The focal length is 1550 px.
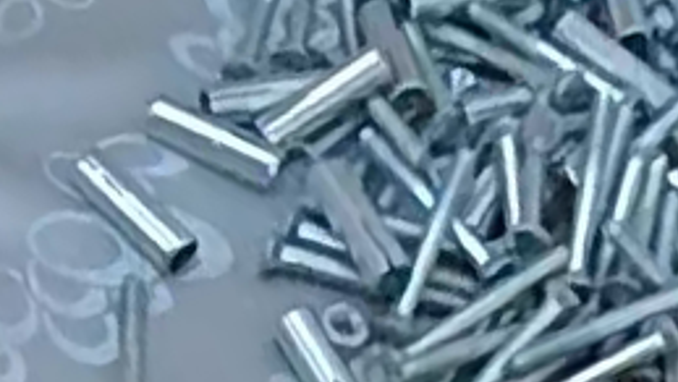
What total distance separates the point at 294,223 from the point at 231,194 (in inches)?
0.83

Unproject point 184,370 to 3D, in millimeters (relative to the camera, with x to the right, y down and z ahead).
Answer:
(-38, 45, 384)

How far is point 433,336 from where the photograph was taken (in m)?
0.391

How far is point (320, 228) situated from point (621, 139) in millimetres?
85

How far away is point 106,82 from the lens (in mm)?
432

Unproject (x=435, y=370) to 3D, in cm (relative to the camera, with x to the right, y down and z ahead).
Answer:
(2.4, 4.4, 38.6)

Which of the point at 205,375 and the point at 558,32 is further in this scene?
the point at 558,32

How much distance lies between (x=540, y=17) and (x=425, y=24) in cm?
3.5

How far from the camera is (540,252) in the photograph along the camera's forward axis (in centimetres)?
40.5

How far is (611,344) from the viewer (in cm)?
39.3

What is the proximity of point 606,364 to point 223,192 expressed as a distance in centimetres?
10.9

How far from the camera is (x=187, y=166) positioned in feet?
1.377

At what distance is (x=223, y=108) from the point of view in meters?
0.429

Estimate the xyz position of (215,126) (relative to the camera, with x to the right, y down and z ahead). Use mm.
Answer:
(-34, -18, 425)

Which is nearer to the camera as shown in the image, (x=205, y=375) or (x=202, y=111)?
(x=205, y=375)

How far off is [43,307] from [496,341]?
0.114m

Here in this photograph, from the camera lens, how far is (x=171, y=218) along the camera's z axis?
0.405m

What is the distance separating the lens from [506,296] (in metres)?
0.398

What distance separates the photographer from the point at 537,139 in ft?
1.409

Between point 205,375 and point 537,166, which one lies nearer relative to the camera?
point 205,375

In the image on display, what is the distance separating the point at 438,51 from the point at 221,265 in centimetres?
10.0
